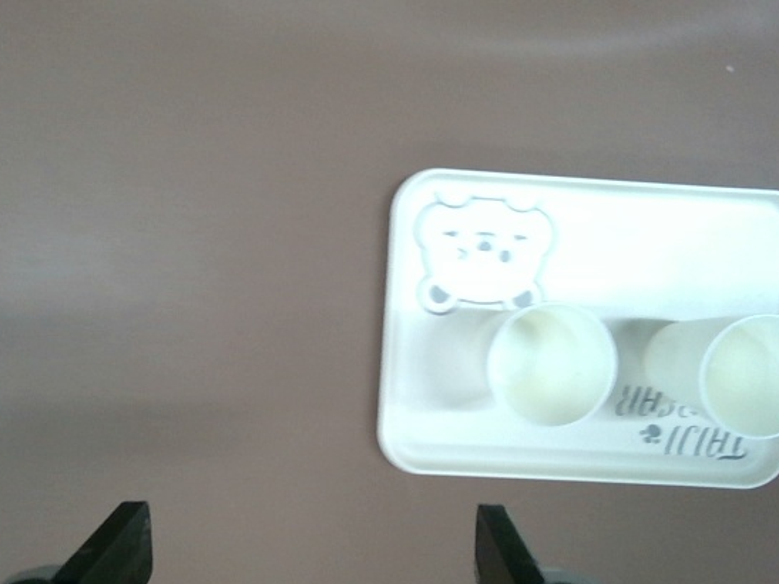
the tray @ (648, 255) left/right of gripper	Right.
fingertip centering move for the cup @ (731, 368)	0.269 m to the right, 0.015 m up.
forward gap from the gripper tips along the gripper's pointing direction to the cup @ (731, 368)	0.208 m.
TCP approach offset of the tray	0.251 m.
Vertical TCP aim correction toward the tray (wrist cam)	Up.
